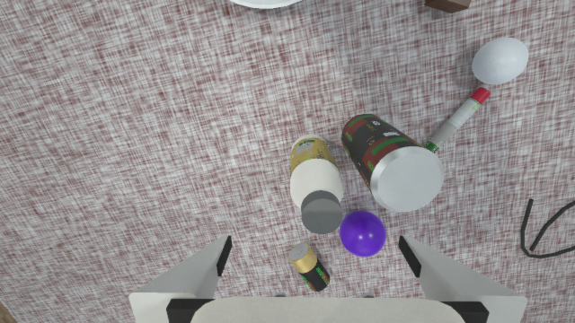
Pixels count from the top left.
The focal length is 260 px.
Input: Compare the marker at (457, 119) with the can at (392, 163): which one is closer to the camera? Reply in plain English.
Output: Measured from the camera, the closer of the marker at (457, 119) and the can at (392, 163) is the can.
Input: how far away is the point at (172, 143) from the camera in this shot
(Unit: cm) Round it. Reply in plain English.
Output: The camera sees the point at (172, 143) at a depth of 32 centimeters.
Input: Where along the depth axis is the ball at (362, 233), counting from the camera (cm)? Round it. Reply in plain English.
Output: The distance between the lens and the ball at (362, 233) is 30 centimeters.
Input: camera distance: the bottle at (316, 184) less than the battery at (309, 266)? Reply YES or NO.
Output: YES
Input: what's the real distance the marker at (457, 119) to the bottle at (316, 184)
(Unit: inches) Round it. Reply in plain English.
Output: The segment joining the marker at (457, 119) and the bottle at (316, 184) has a length of 8 inches.
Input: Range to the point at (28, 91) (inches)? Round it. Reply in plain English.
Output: The point at (28, 91) has a depth from the camera of 12 inches.
